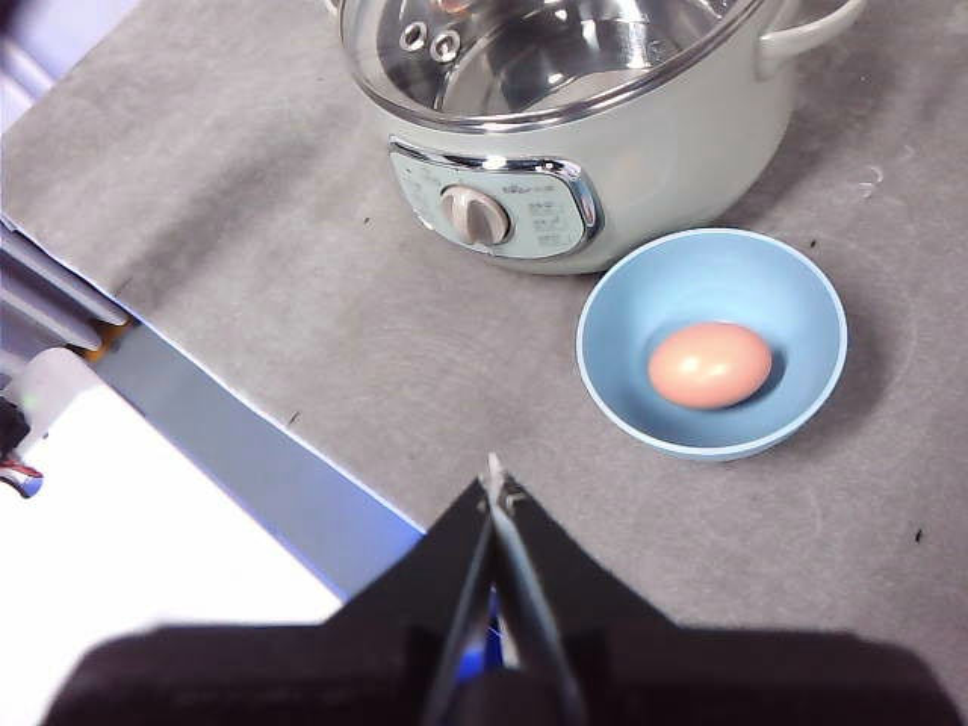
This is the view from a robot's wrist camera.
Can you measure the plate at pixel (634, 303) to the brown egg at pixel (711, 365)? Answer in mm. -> 57
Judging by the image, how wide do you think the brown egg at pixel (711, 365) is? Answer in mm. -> 58
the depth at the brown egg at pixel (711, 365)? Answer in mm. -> 332
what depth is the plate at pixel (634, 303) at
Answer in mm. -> 367
